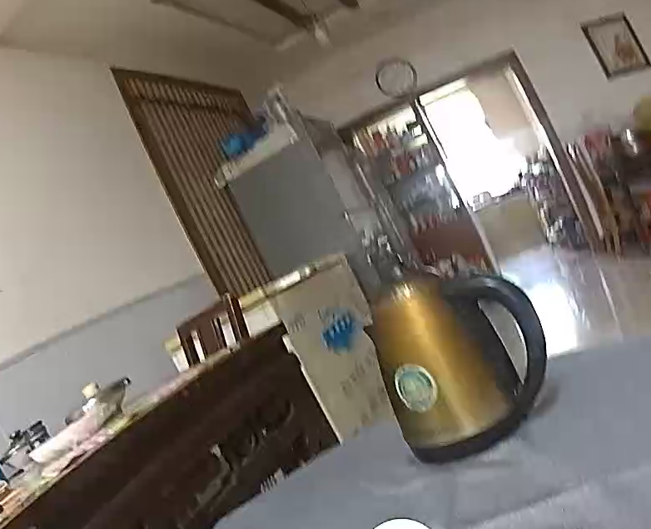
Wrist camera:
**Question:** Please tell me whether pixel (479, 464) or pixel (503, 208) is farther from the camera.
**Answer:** The more distant is pixel (503, 208).

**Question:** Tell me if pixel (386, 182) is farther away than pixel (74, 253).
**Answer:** yep

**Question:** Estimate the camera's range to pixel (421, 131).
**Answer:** I'd estimate 4.59 meters.

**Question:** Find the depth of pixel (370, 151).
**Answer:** It's roughly 4.73 meters from the lens.

